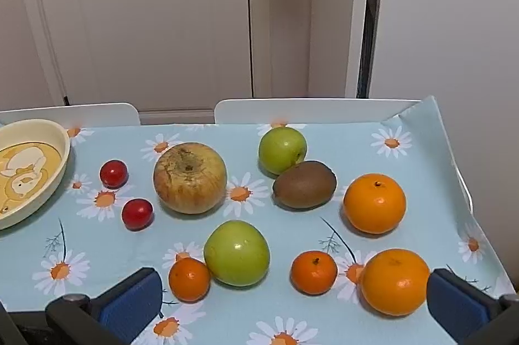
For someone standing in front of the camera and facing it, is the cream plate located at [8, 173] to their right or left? right
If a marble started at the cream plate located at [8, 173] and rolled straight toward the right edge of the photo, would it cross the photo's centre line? yes
